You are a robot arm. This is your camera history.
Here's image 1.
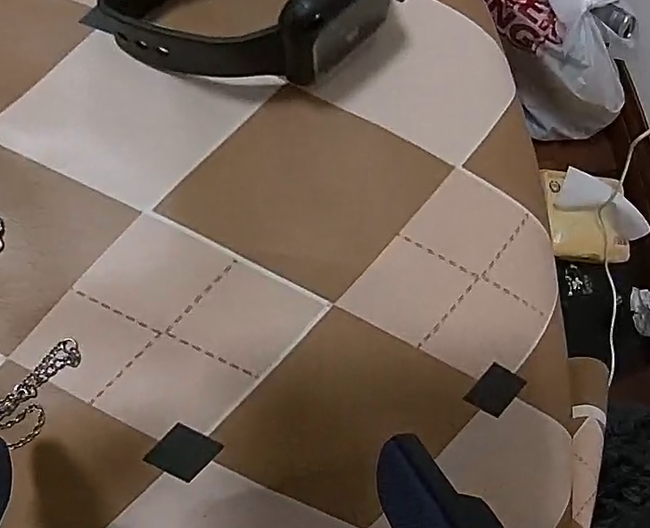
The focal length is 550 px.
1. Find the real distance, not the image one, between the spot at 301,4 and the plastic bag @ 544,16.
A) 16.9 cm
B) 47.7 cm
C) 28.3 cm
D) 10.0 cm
B
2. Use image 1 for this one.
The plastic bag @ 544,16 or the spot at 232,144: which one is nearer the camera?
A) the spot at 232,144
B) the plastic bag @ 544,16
A
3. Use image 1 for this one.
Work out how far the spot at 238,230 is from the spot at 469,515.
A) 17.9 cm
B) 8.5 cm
B
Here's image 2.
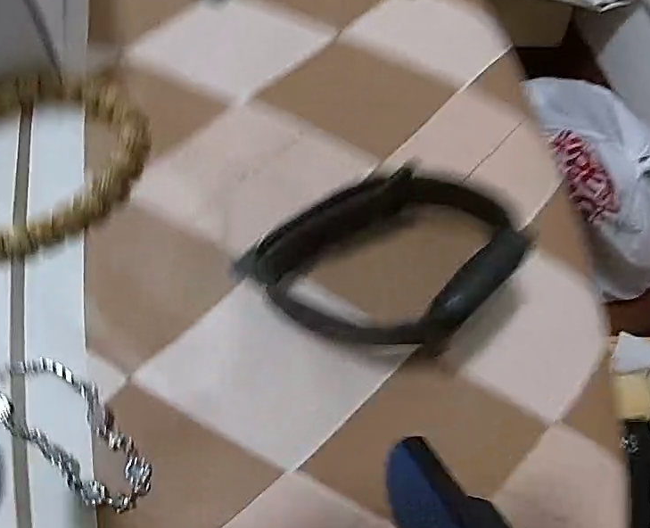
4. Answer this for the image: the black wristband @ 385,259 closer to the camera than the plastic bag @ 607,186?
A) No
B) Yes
B
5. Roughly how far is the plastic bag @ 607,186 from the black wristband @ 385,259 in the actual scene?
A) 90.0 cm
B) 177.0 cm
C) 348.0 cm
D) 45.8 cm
D
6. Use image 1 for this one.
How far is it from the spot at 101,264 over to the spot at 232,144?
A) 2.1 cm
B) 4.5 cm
B
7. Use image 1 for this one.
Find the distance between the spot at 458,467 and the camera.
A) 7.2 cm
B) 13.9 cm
B
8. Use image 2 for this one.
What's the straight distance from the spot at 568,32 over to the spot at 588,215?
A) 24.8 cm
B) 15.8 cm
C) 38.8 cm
C
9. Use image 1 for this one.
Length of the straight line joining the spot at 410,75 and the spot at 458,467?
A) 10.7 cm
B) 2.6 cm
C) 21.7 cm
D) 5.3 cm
A
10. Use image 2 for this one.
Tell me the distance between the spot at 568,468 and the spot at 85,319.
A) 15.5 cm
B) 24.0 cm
A
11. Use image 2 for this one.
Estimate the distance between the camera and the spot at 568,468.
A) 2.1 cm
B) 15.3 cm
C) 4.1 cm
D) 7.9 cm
B
